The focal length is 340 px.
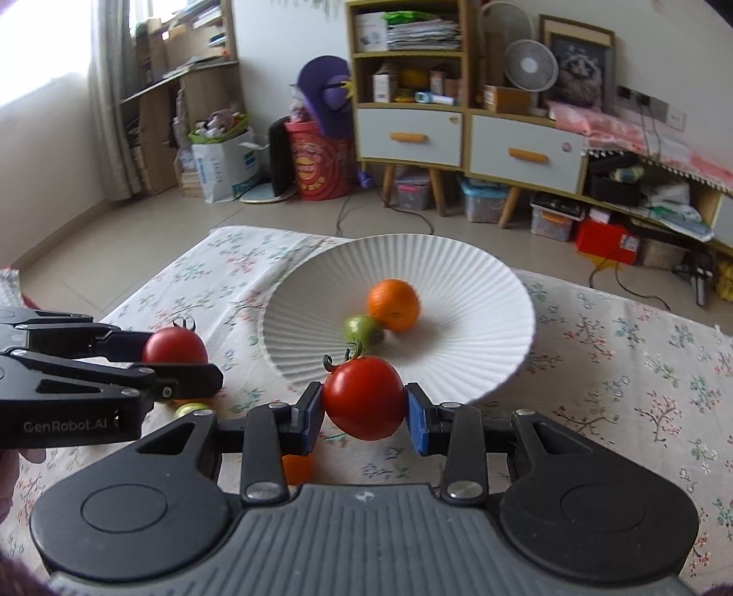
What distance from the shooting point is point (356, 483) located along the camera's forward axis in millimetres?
193

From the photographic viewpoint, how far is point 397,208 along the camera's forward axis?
125.2 centimetres

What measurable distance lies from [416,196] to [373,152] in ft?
0.749

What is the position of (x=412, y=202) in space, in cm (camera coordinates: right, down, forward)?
(18.3, -40.5, 121.7)

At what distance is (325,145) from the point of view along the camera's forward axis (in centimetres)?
122.6

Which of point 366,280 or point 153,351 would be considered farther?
point 366,280

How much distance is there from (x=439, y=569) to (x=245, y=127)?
173.6 cm

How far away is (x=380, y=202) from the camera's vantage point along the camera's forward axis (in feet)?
4.255

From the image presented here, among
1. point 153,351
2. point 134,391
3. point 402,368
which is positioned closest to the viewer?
point 134,391

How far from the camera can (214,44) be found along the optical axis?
128.7 cm

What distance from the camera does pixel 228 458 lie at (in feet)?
0.694

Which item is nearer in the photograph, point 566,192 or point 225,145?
point 566,192

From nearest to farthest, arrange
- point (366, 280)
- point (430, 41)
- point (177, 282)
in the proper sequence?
point (366, 280) < point (177, 282) < point (430, 41)

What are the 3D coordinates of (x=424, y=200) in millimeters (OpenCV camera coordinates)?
(223, -409, 1197)

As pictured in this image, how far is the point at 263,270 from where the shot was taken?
0.385 metres

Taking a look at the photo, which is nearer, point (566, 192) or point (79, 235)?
point (566, 192)

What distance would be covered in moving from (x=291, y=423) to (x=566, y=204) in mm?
1157

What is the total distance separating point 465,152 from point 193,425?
3.621 ft

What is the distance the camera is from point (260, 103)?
1434mm

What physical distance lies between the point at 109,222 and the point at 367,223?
1651 mm

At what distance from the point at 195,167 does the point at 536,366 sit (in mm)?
1791

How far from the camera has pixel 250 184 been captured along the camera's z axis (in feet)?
5.041

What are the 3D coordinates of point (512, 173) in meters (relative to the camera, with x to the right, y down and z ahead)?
(0.472, -0.437, 0.945)
